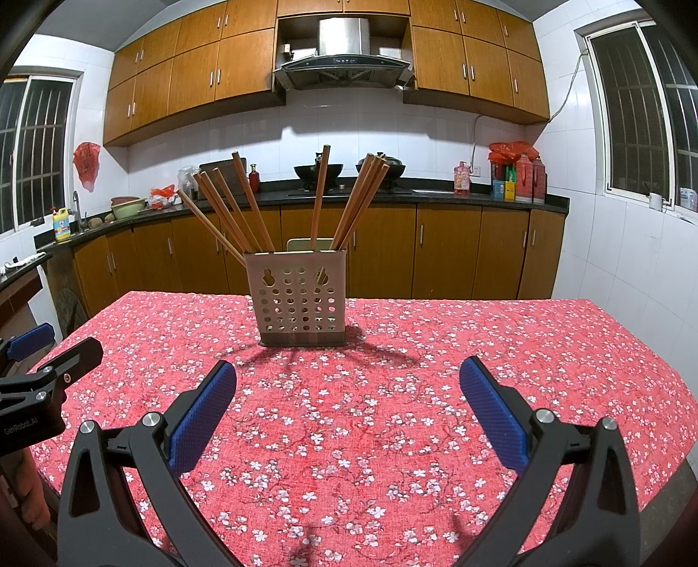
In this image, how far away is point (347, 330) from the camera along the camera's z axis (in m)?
0.425

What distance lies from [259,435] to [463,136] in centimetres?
225.5

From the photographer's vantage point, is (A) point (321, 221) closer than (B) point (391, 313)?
No

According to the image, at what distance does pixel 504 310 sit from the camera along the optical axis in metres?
0.478

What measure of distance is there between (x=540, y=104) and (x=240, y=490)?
2.457 meters

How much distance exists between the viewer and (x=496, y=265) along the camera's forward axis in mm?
1557

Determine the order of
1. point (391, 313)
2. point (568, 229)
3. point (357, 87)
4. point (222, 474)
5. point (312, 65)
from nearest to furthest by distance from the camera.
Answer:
point (222, 474)
point (391, 313)
point (312, 65)
point (568, 229)
point (357, 87)

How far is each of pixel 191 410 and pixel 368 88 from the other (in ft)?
7.198

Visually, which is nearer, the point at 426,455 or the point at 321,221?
the point at 426,455

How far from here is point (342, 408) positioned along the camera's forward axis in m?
0.271

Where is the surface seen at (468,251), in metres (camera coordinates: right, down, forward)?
(0.734, -0.197, 1.523)

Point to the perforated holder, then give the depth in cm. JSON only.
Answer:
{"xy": [301, 297], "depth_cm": 35.3}

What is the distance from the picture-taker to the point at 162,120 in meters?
1.378

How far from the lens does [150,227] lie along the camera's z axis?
142.7cm

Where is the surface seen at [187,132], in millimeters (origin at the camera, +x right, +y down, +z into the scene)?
(-1359, -1269, 1710)

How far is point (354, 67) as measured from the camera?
49.54 inches

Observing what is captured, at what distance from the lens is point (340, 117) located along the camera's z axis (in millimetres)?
1732

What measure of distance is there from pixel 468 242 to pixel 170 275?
6.393 ft
